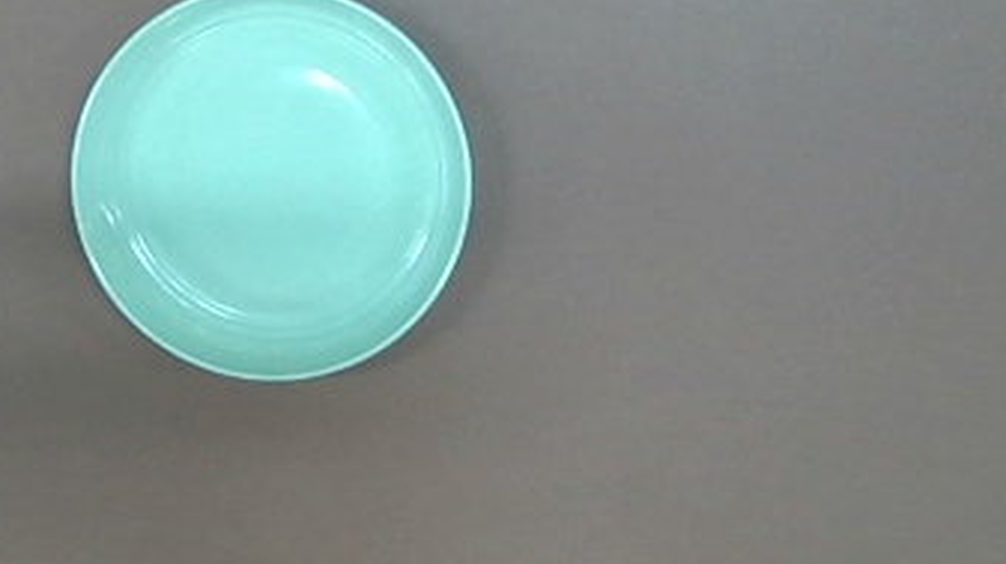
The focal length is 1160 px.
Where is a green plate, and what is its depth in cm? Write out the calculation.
Location: (267, 144)
Opposite edges: (129, 40), (414, 325)
Apparent size = √((414 - 129)² + (325 - 40)²) = 403 px
Real size ≈ 19.9 cm
Distance = focal length · real size / apparent size = 1160 · 19.9 / 403 = 57.3 cm
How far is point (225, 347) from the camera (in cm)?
59.1
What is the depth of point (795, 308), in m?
0.60
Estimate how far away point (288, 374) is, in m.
0.58
